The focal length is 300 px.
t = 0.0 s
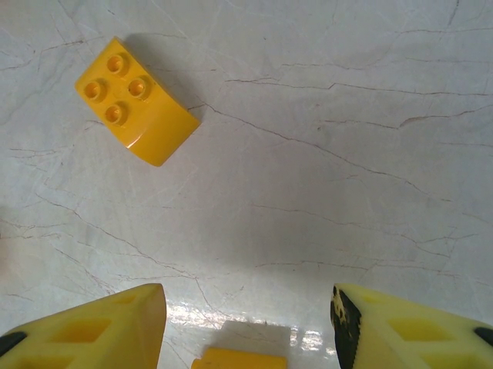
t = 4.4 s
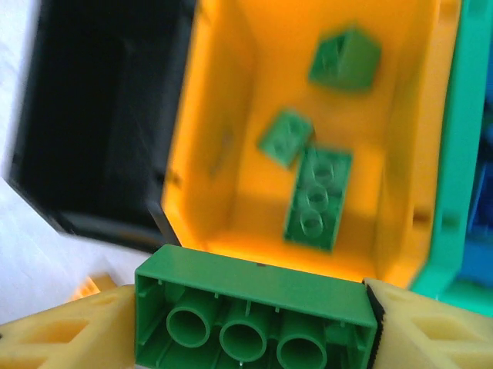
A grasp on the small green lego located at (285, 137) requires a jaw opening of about 1 inch.
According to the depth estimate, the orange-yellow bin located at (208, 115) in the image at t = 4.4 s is 7 inches from the camera.
